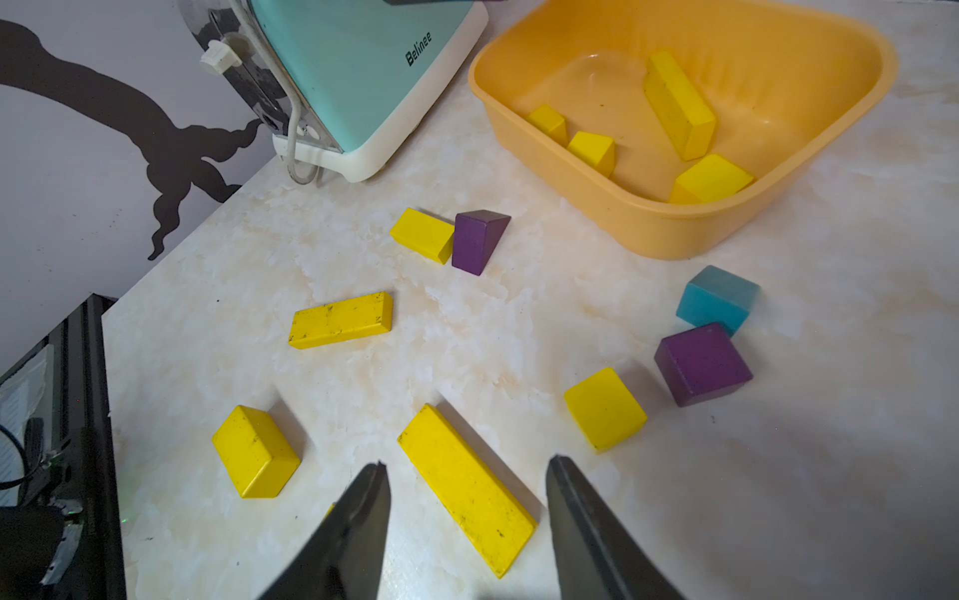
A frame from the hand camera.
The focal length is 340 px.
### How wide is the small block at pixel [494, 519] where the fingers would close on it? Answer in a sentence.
A gripper closing on the small block at pixel [494, 519] needs an opening of about 3.2 centimeters.

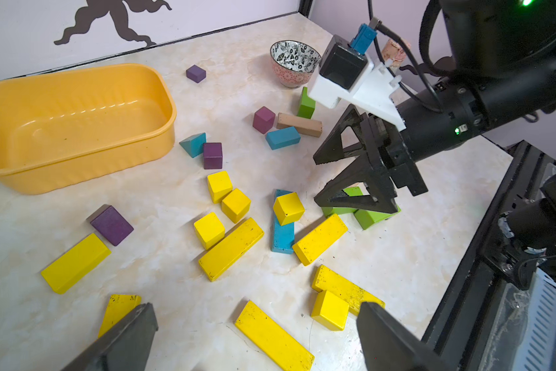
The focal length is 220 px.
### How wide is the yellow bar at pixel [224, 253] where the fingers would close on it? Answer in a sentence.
A gripper closing on the yellow bar at pixel [224, 253] needs an opening of about 3.2 centimeters.

